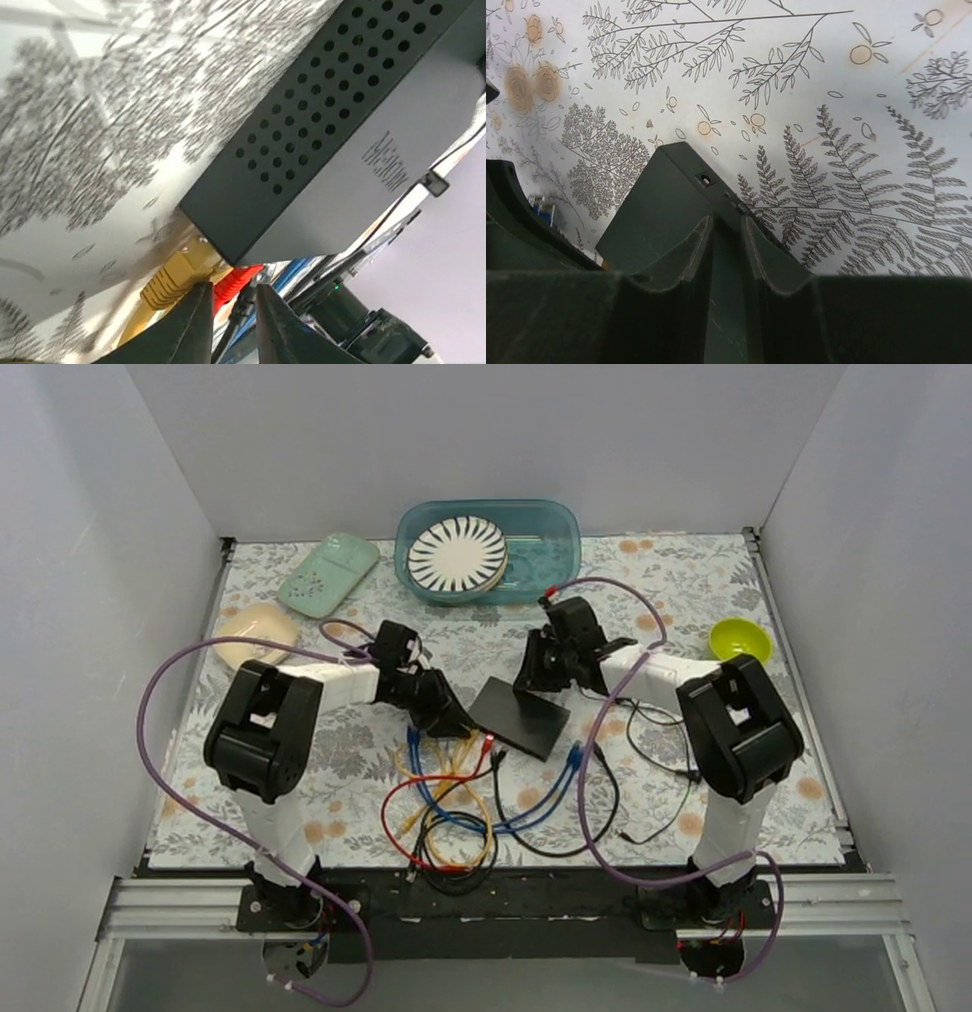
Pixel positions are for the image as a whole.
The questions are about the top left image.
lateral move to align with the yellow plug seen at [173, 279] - 0.7 in left
